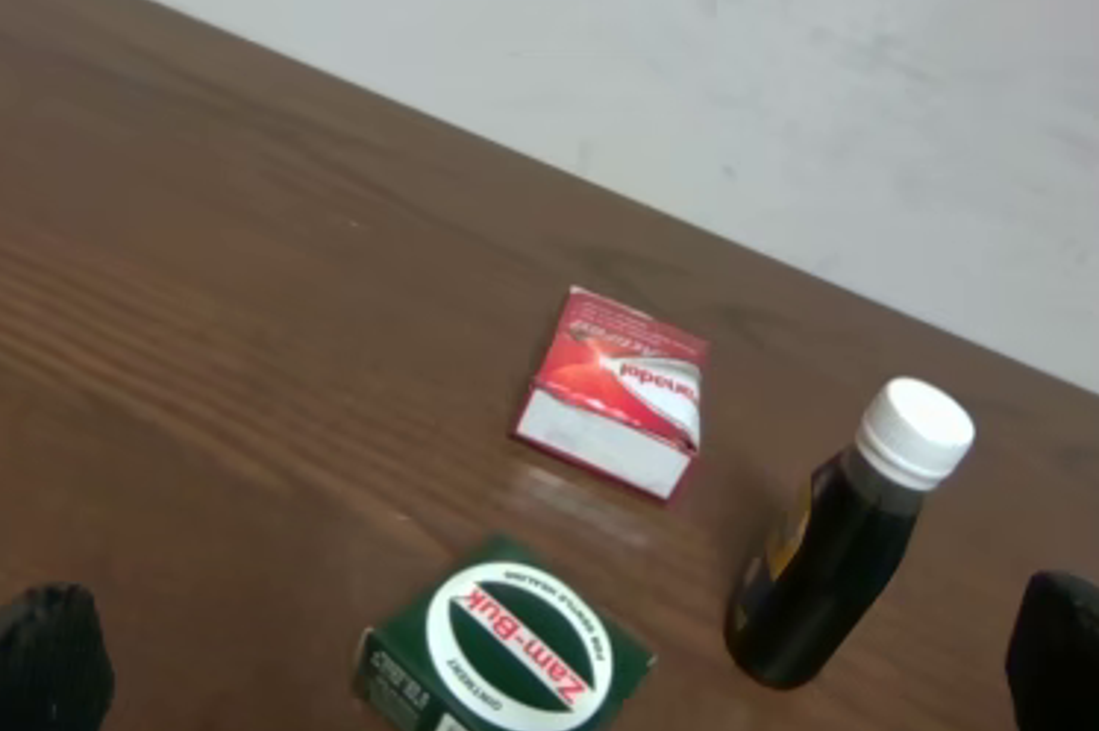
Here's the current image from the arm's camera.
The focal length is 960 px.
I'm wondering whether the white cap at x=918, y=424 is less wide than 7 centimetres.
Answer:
Yes
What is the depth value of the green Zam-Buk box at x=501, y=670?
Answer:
~26 centimetres
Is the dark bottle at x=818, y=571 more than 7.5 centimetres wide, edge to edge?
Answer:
No
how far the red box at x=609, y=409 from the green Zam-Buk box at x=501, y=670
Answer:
~13 centimetres
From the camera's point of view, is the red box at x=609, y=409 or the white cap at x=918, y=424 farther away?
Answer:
The red box
